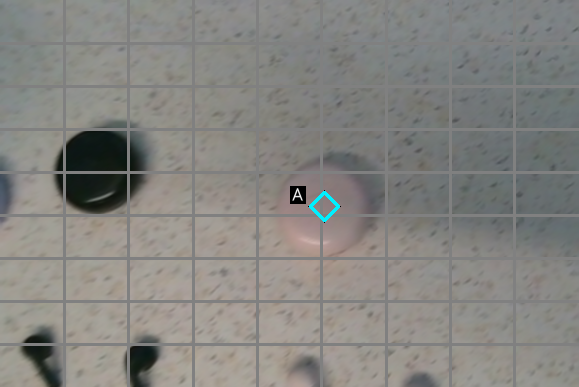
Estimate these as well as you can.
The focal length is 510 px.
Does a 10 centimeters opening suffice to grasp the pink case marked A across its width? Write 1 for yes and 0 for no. 1
